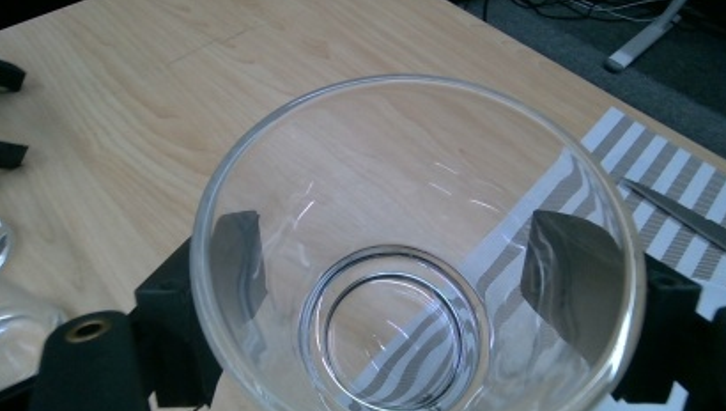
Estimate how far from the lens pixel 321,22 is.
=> about 17.0 in
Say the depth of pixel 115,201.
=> about 11.8 in
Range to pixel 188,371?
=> about 2.7 in
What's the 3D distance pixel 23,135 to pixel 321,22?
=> about 12.0 in
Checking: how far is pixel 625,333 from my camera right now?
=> about 2.5 in
